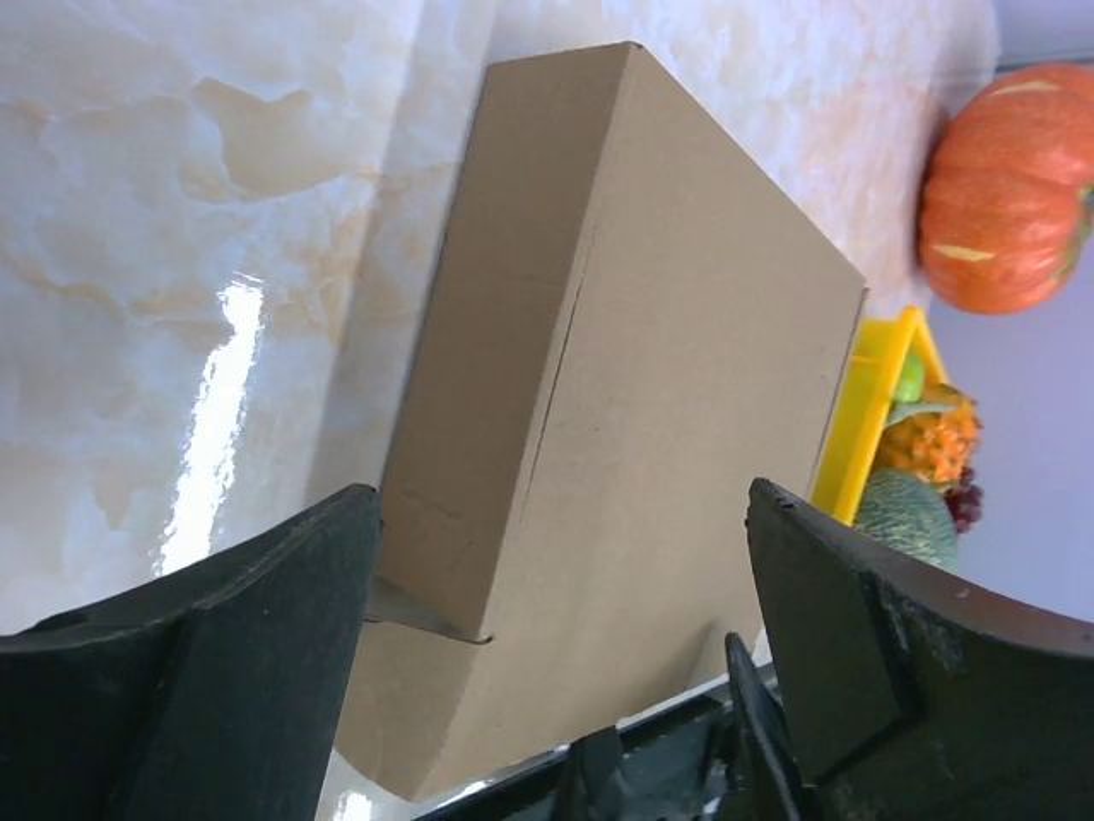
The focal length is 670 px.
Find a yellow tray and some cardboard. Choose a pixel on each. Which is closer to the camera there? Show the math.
Yellow tray: pixel (882, 342), depth ≈ 50.1 cm
Cardboard: pixel (640, 329), depth ≈ 22.2 cm
Depths: 22.2 < 50.1
Closer: cardboard
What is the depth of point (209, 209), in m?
0.172
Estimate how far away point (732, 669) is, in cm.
31.3
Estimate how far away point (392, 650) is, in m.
0.201
